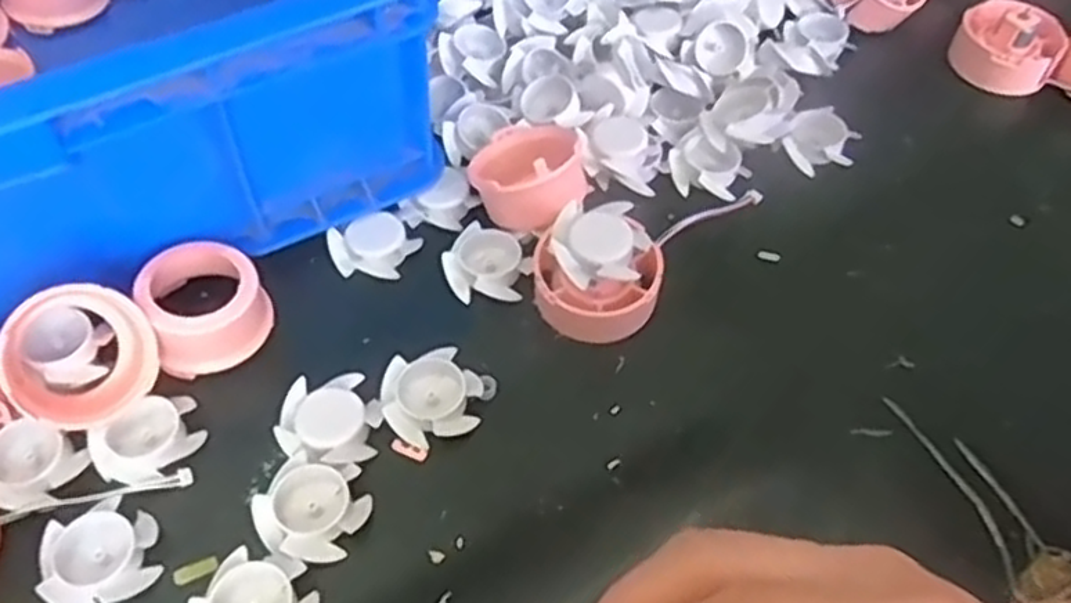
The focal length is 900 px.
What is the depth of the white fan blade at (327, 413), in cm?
35.6
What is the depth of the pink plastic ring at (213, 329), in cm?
37.3
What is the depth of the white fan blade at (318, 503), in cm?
33.4
